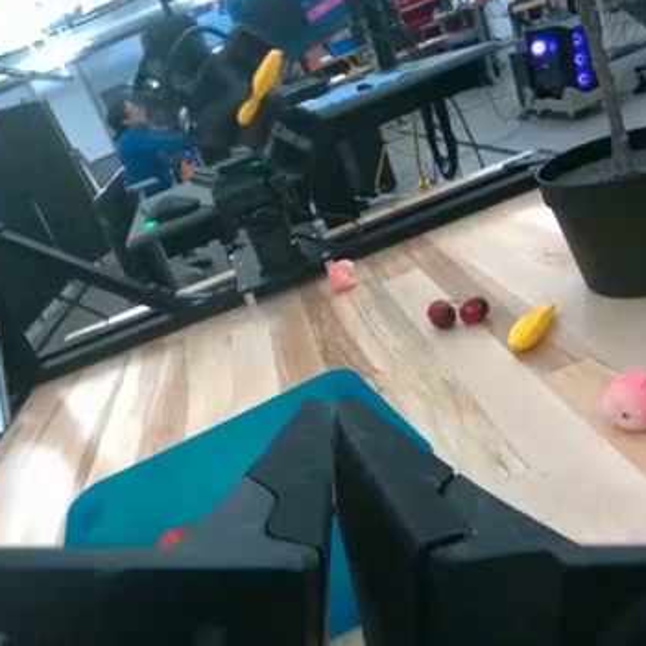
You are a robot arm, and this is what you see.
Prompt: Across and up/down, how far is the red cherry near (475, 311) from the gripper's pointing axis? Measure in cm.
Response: Move 15 cm to the right and 11 cm down.

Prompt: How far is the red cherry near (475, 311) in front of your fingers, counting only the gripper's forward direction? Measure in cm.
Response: 37 cm or so.

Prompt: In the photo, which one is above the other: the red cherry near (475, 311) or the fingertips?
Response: In the photo, the red cherry near (475, 311) is above the fingertips.

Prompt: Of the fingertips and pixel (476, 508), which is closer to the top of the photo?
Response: The fingertips are closer to the top edge than pixel (476, 508).

